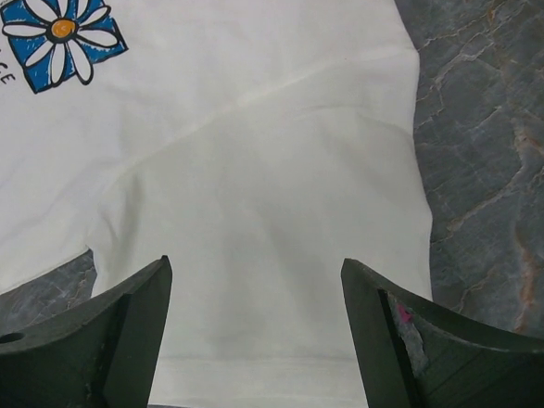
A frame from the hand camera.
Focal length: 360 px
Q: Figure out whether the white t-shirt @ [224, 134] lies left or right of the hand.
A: From what I can see, left.
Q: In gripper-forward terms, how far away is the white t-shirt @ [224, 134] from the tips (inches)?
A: 4.1 in more.
